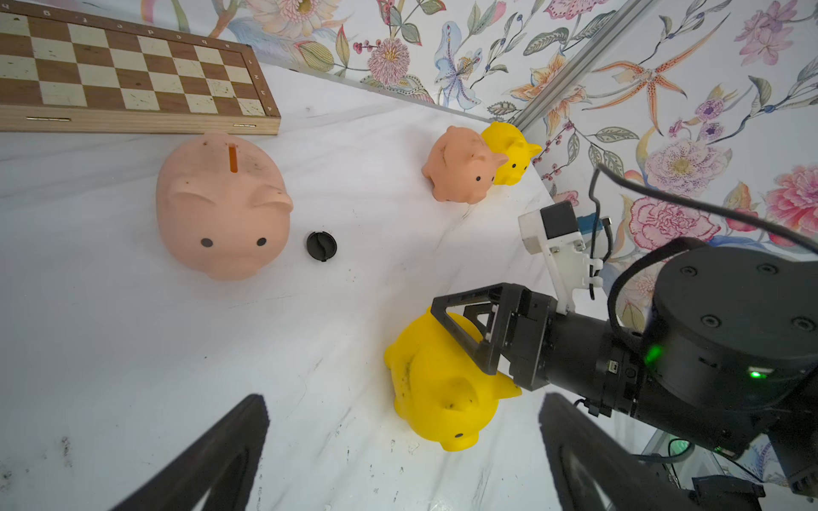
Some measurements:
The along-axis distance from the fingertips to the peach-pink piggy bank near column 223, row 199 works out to 14 cm.
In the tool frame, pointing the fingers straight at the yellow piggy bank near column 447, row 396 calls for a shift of 3 cm right and 12 cm down.
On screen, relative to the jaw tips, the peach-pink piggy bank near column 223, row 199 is higher.
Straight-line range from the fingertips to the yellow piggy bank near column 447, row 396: 15 cm.
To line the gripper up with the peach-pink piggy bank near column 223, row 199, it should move 13 cm left and 2 cm up.
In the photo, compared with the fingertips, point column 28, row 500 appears lower.
